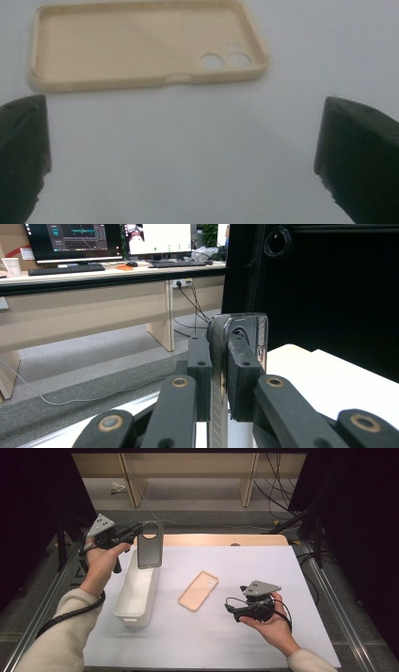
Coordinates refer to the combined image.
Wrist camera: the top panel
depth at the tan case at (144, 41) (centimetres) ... 26.9
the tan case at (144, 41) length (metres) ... 0.169
